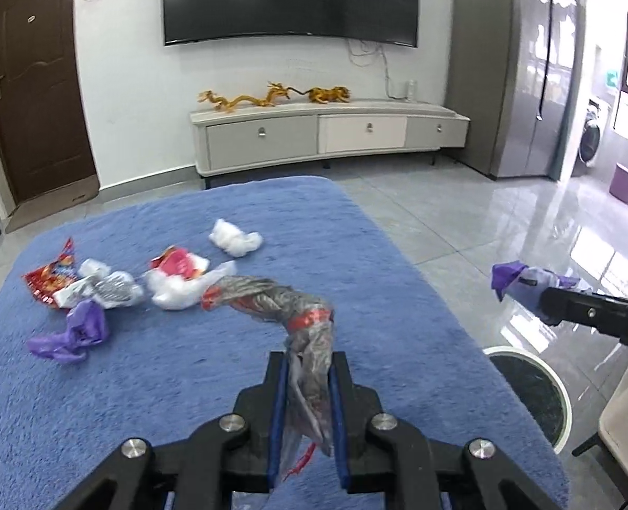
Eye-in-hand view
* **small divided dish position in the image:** Small divided dish not found
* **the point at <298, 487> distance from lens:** 6.7 inches
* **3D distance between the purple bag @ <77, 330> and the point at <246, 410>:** 10.2 inches
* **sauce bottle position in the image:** Can't see any sauce bottle
